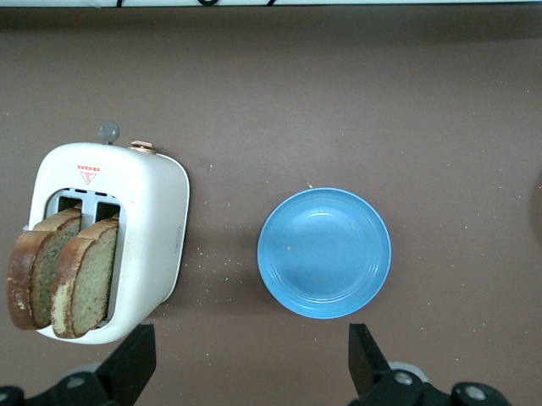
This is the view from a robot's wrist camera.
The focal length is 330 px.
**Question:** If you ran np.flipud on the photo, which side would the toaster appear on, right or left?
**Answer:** left

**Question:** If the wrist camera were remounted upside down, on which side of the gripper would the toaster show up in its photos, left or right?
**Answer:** right

